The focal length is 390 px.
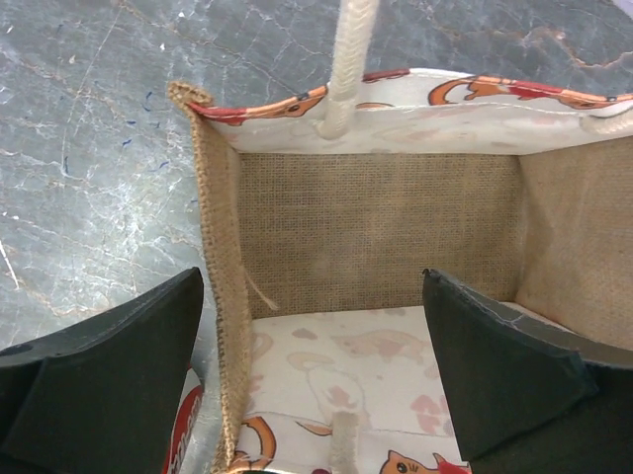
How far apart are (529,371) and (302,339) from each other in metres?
0.173

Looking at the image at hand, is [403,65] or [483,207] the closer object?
[403,65]

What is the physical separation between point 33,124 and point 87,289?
0.115m

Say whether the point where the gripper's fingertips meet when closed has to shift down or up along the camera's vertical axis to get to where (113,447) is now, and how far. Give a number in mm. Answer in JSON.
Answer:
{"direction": "down", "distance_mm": 30}

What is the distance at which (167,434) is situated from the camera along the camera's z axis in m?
0.115

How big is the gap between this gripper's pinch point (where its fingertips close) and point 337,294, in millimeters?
140

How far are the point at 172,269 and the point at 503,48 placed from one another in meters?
0.285

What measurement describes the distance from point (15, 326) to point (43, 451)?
0.258m

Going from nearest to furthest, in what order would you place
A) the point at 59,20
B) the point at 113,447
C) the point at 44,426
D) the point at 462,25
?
the point at 44,426
the point at 113,447
the point at 59,20
the point at 462,25

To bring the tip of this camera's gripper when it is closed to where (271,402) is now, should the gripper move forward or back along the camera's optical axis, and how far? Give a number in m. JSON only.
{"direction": "forward", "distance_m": 0.025}

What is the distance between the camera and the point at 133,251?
26.8 cm

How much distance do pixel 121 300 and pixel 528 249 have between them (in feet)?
0.991

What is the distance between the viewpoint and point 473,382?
0.103 metres

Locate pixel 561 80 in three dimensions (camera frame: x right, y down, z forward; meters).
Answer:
(0.182, -0.117, 0.284)

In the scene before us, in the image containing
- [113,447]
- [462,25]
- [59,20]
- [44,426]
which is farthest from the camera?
[462,25]

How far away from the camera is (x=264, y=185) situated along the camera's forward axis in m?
0.268

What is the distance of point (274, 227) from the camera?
27.4 centimetres

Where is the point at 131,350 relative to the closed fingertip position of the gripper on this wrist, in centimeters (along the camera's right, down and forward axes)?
(-4.3, 1.0, -5.8)

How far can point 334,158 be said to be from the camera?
0.895 feet

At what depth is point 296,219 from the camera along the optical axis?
27.5 centimetres

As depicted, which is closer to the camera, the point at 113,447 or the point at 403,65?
the point at 113,447

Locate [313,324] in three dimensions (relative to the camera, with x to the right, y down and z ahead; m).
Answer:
(-0.002, 0.058, 0.262)

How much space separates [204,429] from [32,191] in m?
0.209

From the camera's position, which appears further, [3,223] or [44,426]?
[3,223]

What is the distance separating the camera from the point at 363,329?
0.257 m

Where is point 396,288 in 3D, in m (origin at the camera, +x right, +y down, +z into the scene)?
(0.060, 0.038, 0.291)

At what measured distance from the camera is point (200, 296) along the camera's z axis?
14.9 centimetres
